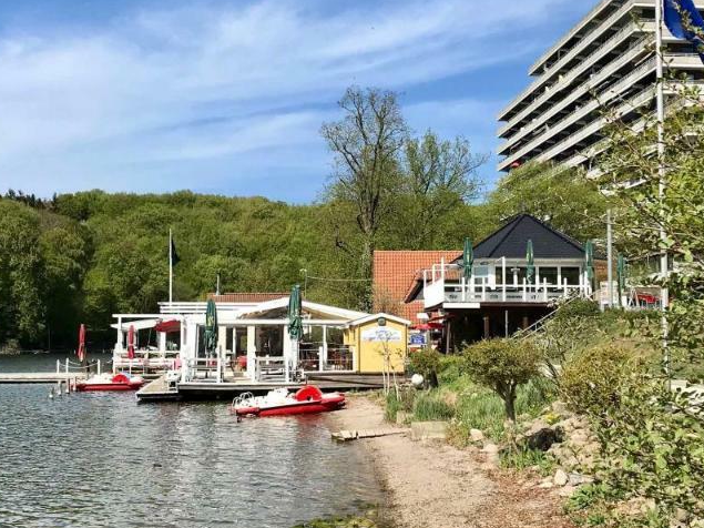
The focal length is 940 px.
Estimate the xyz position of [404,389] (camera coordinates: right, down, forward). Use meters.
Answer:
(1.80, 4.36, 32.49)

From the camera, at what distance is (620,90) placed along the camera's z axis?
21.2ft

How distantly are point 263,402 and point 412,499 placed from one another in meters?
16.6

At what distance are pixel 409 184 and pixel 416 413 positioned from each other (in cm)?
4588

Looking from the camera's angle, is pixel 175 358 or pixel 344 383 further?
pixel 175 358

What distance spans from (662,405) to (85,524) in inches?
515

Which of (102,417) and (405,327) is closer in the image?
(102,417)

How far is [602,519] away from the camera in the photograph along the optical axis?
515cm

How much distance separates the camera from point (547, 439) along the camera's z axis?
1840 cm

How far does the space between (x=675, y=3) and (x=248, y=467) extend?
1734 cm

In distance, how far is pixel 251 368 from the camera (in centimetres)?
4002

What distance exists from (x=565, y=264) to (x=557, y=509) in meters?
32.7

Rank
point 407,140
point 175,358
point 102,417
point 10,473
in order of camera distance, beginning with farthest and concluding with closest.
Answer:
point 407,140 → point 175,358 → point 102,417 → point 10,473

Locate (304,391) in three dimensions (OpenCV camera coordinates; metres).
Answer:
(-1.70, 4.53, 33.41)

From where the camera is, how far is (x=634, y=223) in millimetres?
4998

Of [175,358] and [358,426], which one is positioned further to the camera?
[175,358]

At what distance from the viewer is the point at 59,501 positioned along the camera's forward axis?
699 inches

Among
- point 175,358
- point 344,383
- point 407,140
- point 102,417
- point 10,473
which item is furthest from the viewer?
point 407,140

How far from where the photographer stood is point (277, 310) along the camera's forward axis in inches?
1693

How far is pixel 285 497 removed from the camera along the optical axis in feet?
58.2

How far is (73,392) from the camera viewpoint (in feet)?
149

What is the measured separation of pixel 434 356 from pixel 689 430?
2942 centimetres

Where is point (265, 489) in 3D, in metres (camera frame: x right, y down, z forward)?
(-1.71, 4.48, 18.58)
